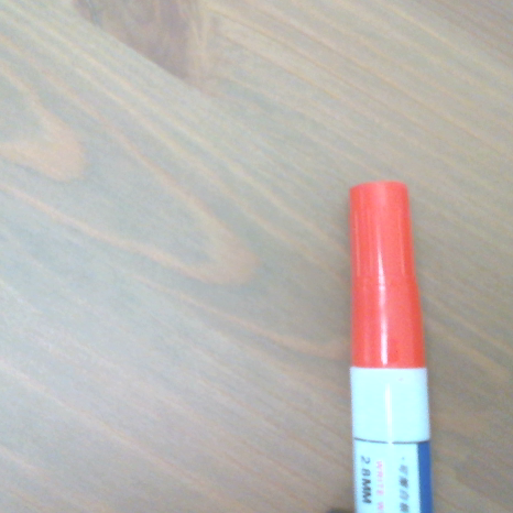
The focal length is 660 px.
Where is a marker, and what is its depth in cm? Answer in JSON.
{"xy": [389, 367], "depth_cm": 13.6}
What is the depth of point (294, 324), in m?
0.152
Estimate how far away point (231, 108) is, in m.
0.157
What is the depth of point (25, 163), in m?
0.152
